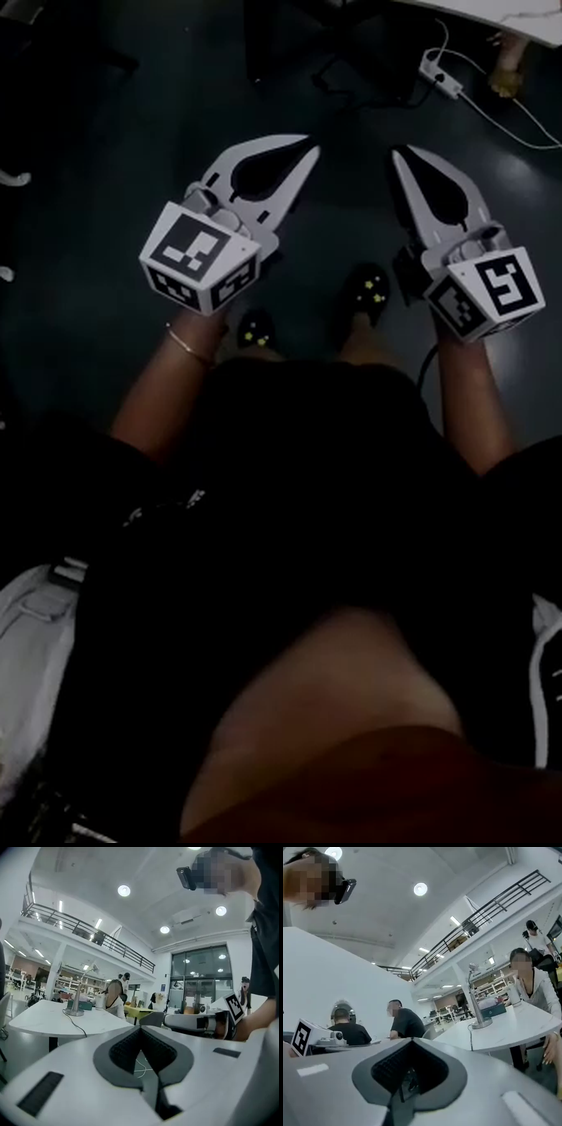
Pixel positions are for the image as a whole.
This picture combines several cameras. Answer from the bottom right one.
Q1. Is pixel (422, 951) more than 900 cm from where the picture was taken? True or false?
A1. False.

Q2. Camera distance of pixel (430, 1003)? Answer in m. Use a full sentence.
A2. Looking through the camera, pixel (430, 1003) is about 7.617 m away.

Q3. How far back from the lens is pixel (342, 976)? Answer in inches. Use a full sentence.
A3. Relative to the camera, pixel (342, 976) sits at a depth of 60.4 in.

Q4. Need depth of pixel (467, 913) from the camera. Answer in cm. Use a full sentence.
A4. Relative to the camera, pixel (467, 913) sits at a depth of 438.3 cm.

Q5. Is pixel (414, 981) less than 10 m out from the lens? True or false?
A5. True.

